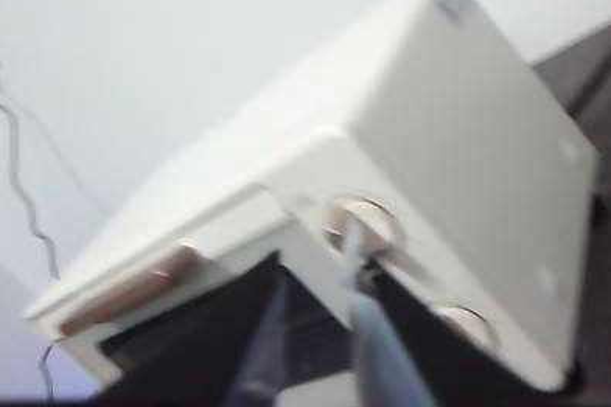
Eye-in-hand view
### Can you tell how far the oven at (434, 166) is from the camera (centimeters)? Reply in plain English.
That's 35.4 cm.

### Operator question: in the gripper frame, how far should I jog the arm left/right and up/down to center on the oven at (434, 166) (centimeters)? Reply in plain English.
You'd move 5.8 cm to the right and 7.2 cm down.

